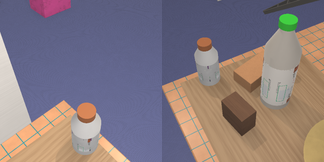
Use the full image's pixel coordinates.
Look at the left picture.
How far off is the spot at [135, 77] from the bottle located at [85, 129]?
(1) 2.97 m
(2) 6.11 m
(3) 1.45 m
(3) 1.45 m
Distance from camera to the spot at [100, 90] minus distance to the bottle located at [85, 129]: what is it?
(1) 1.27 m
(2) 0.60 m
(3) 2.72 m
(4) 0.28 m
(1) 1.27 m
Looking at this photo, what's the depth of the spot at [71, 40]?
(1) 0.43 m
(2) 4.39 m
(3) 2.02 m
(4) 0.93 m
(3) 2.02 m
Give me the depth of the spot at [22, 84].
(1) 1.62 m
(2) 0.87 m
(1) 1.62 m
